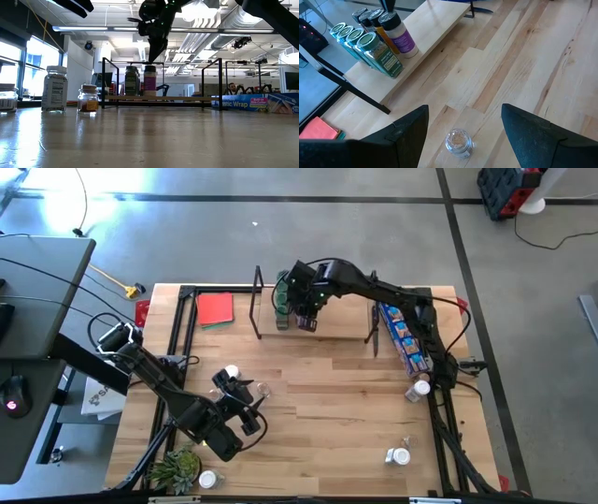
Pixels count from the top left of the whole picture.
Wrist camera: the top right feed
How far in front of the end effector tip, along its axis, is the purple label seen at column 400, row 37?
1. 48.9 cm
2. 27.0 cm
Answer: 2
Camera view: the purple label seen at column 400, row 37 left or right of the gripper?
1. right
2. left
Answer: 2
